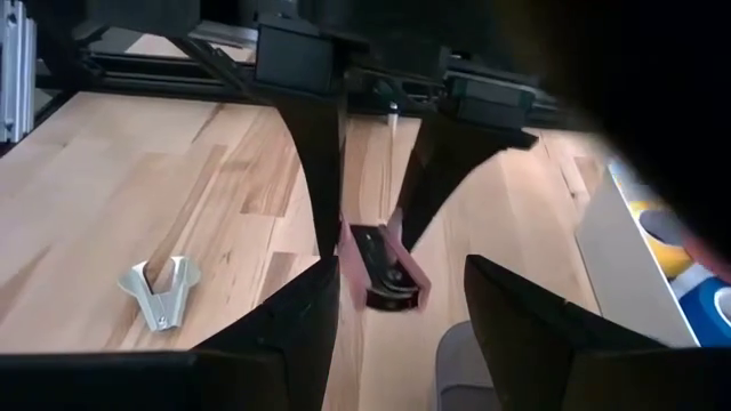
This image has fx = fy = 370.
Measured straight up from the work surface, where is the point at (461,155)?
approximately 7.5 inches

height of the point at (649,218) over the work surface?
approximately 2.1 inches

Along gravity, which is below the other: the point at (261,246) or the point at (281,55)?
the point at (261,246)

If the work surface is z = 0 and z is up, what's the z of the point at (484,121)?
approximately 8.0 inches

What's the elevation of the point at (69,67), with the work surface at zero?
approximately 1.3 inches

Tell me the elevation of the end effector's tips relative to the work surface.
approximately 7.1 inches

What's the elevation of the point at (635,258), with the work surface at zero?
approximately 2.7 inches

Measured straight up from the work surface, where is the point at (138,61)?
approximately 0.8 inches

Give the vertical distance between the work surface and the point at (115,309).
approximately 0.0 inches

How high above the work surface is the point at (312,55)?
approximately 8.7 inches

